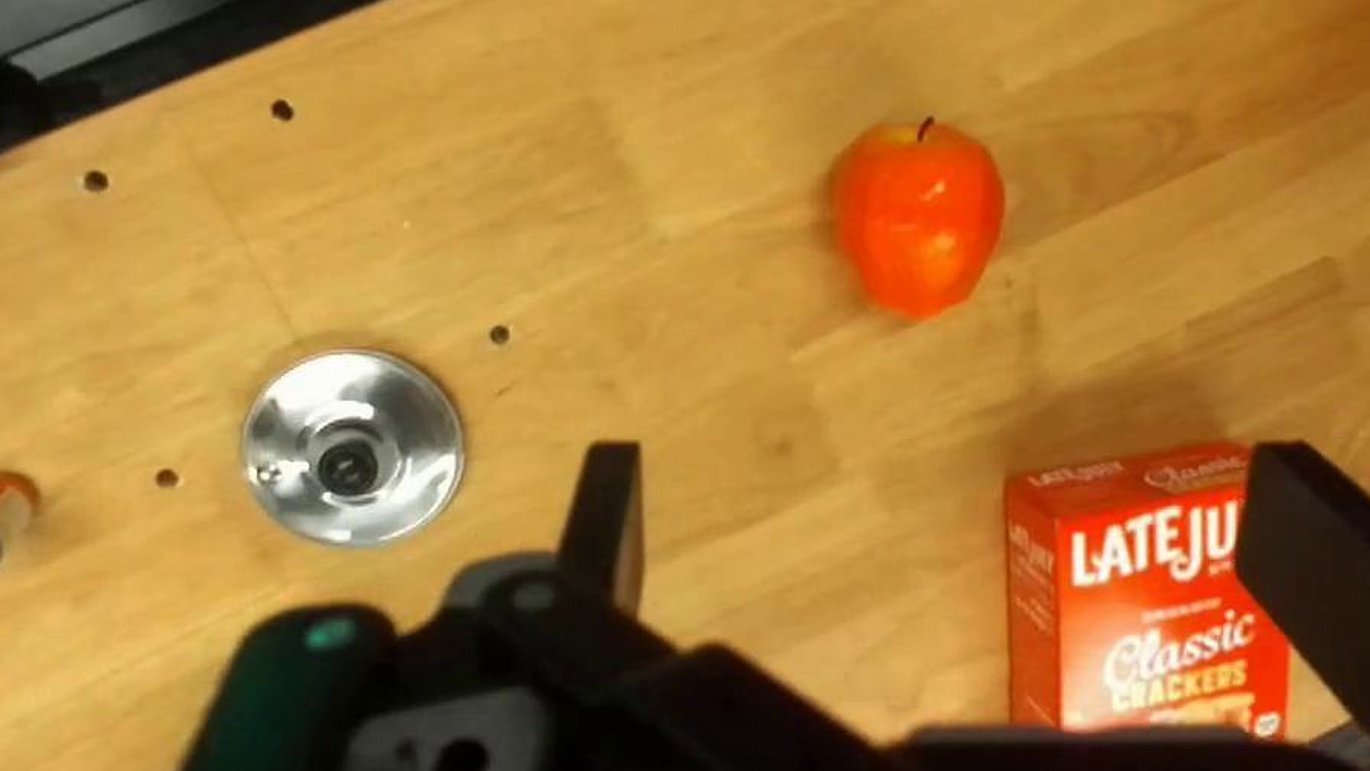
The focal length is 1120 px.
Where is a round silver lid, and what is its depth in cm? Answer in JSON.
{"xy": [355, 450], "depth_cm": 49.0}
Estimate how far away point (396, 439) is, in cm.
50.1
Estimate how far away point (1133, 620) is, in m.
0.570
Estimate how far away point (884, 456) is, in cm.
57.7
